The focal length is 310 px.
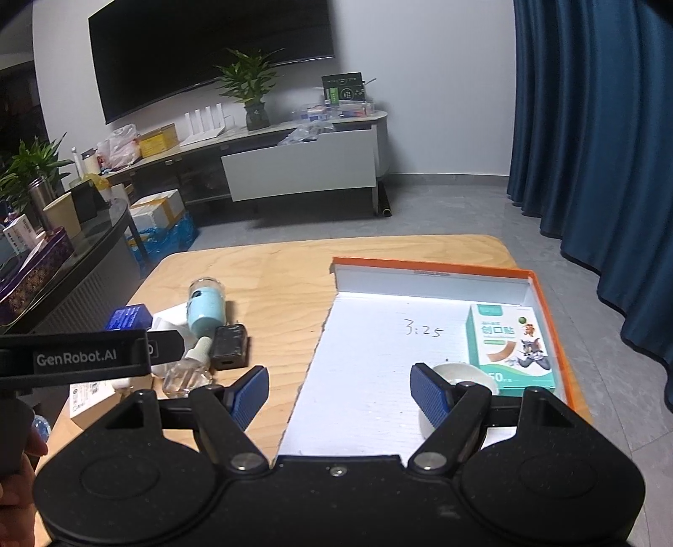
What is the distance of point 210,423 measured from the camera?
0.233 ft

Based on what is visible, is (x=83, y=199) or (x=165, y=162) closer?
(x=83, y=199)

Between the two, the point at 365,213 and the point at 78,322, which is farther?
the point at 365,213

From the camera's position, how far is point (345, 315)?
1.114 feet

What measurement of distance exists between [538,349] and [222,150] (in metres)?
1.334

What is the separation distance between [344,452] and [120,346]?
0.587 feet

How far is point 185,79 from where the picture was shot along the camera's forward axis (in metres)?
1.163

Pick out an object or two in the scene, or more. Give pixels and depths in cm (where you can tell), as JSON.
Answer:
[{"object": "small white cup", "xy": [459, 374]}, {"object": "shallow box", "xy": [378, 378], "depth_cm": 27.2}, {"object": "green-and-white carton", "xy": [509, 345], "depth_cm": 24.3}]

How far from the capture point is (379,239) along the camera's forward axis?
0.461 metres

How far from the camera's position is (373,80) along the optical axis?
1.248 metres

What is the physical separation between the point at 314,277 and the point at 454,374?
9.41 inches

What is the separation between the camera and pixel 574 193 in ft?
2.918

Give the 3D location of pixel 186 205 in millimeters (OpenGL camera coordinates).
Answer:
(-732, 436, -1327)

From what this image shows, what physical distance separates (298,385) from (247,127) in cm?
132.7

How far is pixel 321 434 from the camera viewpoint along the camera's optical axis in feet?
0.772

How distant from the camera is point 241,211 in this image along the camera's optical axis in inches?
61.20

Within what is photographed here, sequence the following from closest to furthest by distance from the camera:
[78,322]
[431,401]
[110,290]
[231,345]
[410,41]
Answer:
[431,401], [231,345], [78,322], [110,290], [410,41]

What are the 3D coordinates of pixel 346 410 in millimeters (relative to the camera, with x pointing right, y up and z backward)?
(5, -95, -250)
